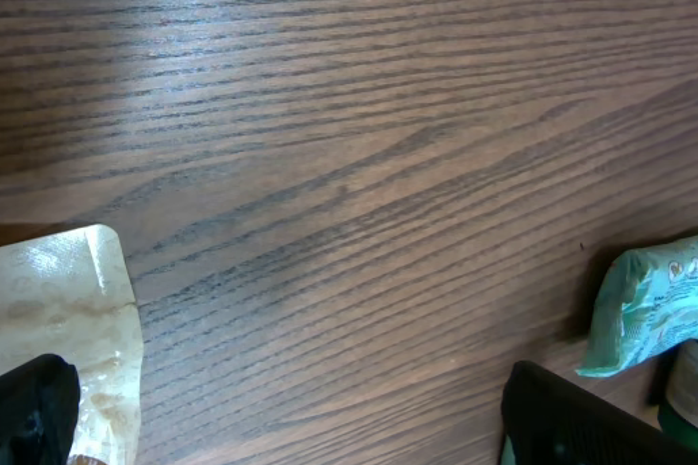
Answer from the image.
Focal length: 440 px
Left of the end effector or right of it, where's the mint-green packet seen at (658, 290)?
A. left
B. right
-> B. right
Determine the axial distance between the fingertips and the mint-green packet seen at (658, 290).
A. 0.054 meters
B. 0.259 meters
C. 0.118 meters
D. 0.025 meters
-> C. 0.118 meters
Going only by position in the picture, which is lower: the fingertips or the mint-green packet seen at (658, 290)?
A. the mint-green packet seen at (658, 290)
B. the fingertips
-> B. the fingertips
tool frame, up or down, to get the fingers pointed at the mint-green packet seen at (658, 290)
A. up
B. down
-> B. down
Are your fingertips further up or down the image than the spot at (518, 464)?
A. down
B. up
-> B. up
